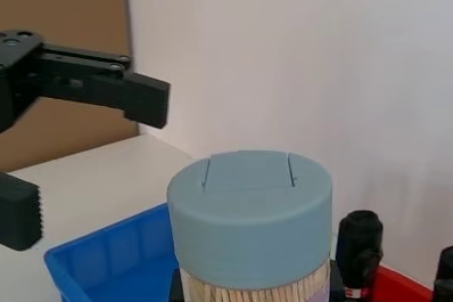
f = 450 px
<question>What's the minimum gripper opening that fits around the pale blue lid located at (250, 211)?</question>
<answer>about 4.2 cm</answer>
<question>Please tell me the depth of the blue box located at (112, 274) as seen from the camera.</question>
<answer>about 54.6 cm</answer>
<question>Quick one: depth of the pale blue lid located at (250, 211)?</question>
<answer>about 11.0 cm</answer>
